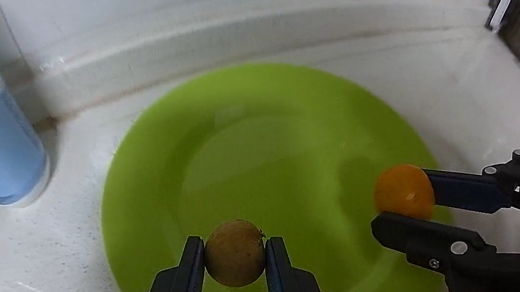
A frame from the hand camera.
> Vertically in the frame, which direction is the tan round fruit at (233, 248) from the green plate at (285, 149): down or up?
down
> The green plate at (285, 149) stays put while the tan round fruit at (233, 248) is moved to it. Is that move closer to the camera or farther from the camera?
farther
> Hey, quick question: would the tan round fruit at (233, 248) be too wide for the gripper if the fingers open to 5 centimeters?
no
